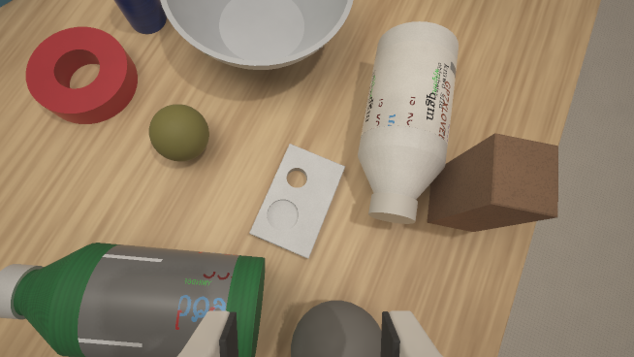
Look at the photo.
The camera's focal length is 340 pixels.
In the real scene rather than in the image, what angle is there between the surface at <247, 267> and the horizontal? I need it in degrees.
54 deg
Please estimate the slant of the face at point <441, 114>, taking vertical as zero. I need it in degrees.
58 deg
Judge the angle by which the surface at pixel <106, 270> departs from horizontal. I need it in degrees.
34 deg
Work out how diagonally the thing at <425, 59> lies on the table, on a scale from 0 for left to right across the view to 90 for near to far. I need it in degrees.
79 deg
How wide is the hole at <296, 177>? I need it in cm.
1.5cm
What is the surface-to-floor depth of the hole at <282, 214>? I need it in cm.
0.3cm
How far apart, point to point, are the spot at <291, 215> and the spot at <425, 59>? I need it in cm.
13.7cm
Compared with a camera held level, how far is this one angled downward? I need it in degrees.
75 deg
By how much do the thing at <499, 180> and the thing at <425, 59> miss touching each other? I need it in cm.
0.5cm
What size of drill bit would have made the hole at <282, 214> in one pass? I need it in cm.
2.2cm
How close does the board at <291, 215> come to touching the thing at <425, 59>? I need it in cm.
1.2cm
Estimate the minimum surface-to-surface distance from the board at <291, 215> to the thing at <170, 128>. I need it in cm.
5.3cm
